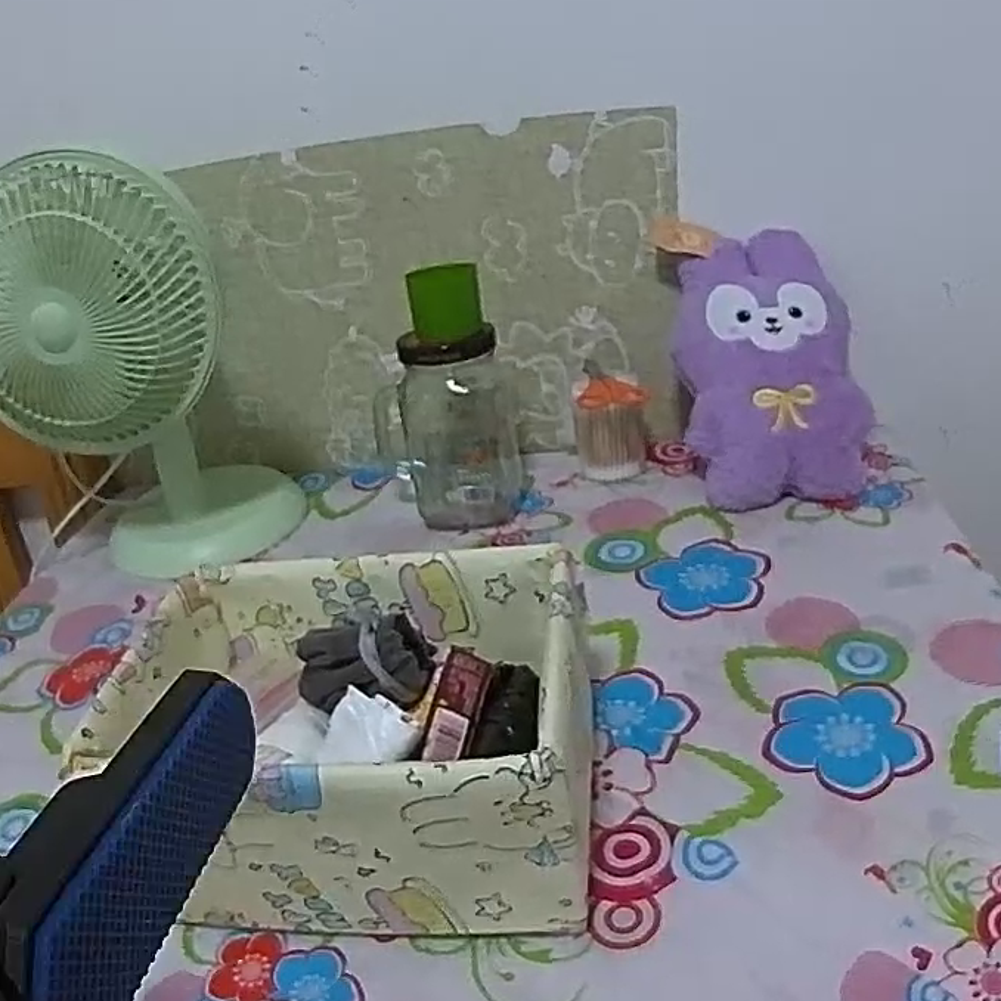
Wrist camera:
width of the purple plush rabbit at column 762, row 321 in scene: 12.3 cm
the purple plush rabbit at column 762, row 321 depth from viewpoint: 66.5 cm
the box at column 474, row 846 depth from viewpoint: 29.1 cm
